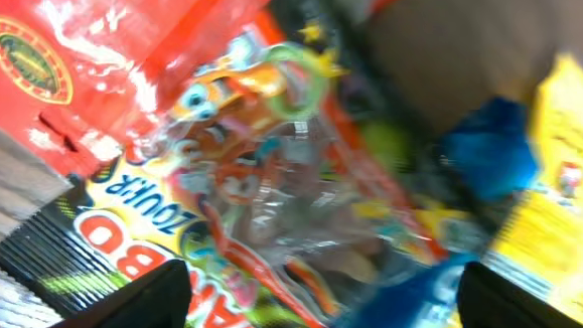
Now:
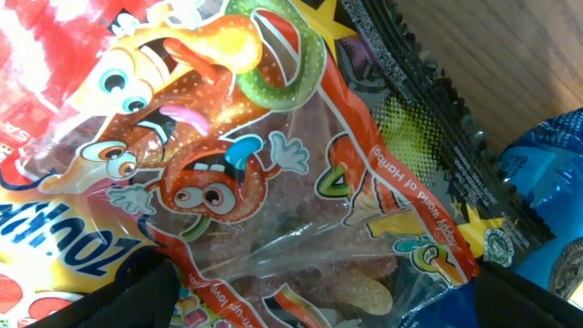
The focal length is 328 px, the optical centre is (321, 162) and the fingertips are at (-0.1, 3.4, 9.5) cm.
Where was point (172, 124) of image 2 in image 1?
[225, 130]
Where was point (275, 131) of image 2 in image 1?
[288, 136]
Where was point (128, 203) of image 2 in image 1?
[192, 186]
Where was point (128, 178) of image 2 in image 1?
[195, 167]
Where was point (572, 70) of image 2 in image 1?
[505, 72]
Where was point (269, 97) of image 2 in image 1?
[286, 112]
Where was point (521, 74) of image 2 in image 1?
[463, 85]
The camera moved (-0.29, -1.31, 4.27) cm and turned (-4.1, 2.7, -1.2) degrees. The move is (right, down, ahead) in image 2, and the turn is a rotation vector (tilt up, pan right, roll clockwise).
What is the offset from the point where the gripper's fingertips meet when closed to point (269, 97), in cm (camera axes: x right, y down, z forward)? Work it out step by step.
Match in image 1: (286, 112)
Lens distortion: small, but there's too little parallax to triangulate reliably
Depth ≈ 7.6 cm
Right of the camera = (x - centre x) * depth / focal length = (269 - 321) * 7.6 / 328 = -1.2 cm
Down from the camera = (y - centre y) * depth / focal length = (97 - 162) * 7.6 / 328 = -1.5 cm
Offset = (right, down, depth) - fingertips = (-1.2, -1.5, 7.6) - (-0.1, 3.4, 9.5) = (-1.1, -4.9, -1.9) cm
Between the fingers? no
